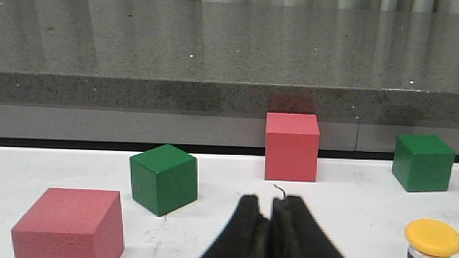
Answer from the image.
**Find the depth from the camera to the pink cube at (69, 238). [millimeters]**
336 mm

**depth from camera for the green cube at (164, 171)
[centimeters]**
44.7 cm

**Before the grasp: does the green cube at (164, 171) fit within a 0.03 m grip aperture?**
no

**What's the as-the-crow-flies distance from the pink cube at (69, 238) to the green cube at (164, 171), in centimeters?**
12.3 cm

